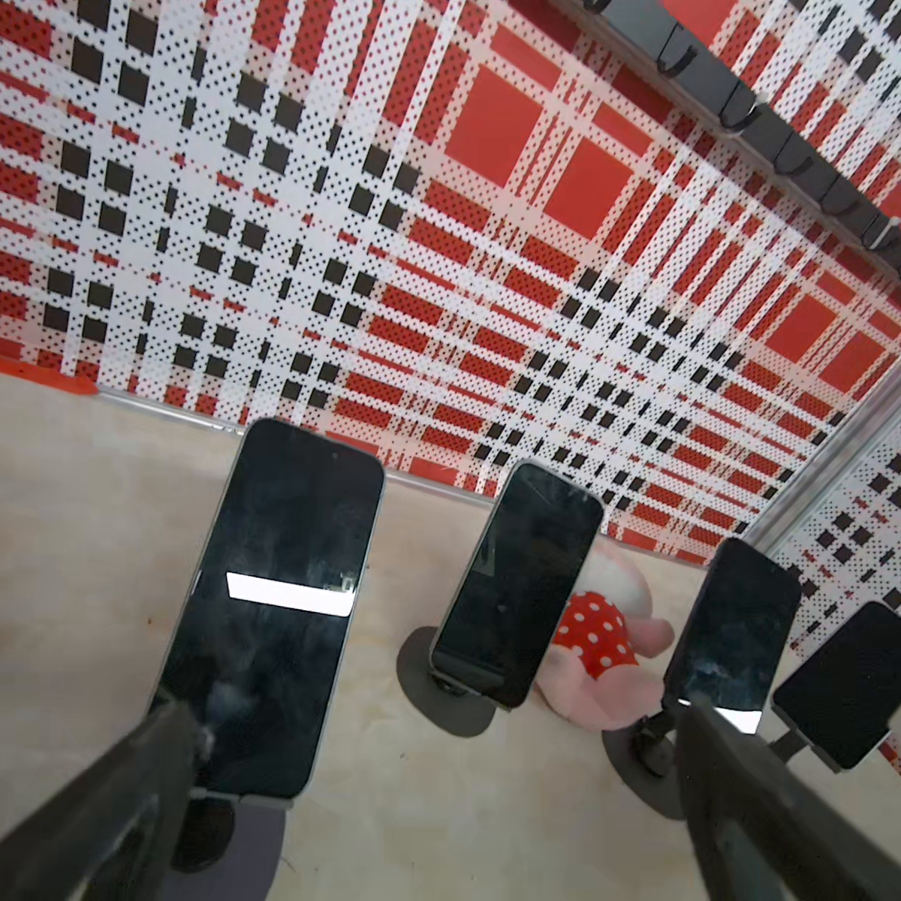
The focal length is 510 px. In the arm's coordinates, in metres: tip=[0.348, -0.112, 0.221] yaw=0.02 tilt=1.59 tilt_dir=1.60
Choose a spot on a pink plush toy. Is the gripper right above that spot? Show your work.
Pink plush toy: at (601, 652)
Spot straight below the gripper: below the image
Error right in the image ≈ 0.218 m
Error up in the image ≈ 0.233 m
Image right, in the arm's axes = (cos(yaw), sin(yaw)) = (cos(0.02), sin(0.02)) = (1.000, 0.020)
Image up, in the arm's axes = (-sin(yaw), cos(yaw)) = (-0.020, 1.000)
Move = error right × image right + error up × image up = 0.218 × (1.000, 0.020) + 0.233 × (-0.020, 1.000) = (0.213, 0.237) m
Goal = tip + move = (0.348, -0.112) + (0.213, 0.237) = (0.561, 0.125) m
Distance to move = √(0.213² + 0.237²) = 0.319 m
Lined up (within 0.02 m)? 0.319 ≥ 0.02, so no
